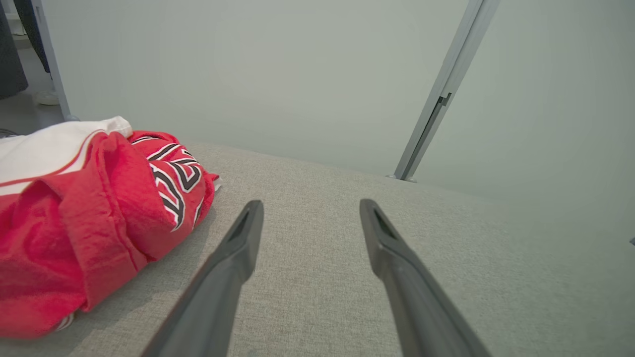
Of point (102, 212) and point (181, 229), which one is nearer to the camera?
point (102, 212)

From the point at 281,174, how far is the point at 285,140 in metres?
0.347

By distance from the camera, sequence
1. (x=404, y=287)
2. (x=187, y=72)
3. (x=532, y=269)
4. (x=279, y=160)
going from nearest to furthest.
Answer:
1. (x=404, y=287)
2. (x=532, y=269)
3. (x=279, y=160)
4. (x=187, y=72)

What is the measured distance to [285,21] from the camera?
21.54 inches

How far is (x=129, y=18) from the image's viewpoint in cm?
53.9

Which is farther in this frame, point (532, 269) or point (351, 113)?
point (351, 113)

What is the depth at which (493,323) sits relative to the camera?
223mm

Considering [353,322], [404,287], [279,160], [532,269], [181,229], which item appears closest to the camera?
[404,287]

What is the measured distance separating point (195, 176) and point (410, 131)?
62.8 cm

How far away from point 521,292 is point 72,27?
1.009 metres

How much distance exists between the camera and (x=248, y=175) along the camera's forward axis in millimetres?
353

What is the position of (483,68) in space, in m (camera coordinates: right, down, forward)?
(0.418, -0.306, 0.598)

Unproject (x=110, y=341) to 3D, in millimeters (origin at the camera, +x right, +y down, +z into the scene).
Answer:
(-140, 103, 155)

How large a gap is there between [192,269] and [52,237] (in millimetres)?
97

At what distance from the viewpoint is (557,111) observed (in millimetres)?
645

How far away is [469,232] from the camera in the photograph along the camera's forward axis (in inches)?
13.46

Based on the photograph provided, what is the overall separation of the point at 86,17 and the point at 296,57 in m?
0.506

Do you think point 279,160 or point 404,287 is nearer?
point 404,287

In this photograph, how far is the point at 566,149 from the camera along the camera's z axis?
704mm

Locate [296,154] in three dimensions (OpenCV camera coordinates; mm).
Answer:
(-63, -101, 723)

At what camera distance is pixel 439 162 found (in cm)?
75.1

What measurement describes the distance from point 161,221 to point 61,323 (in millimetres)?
92

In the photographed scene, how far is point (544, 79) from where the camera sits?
602mm
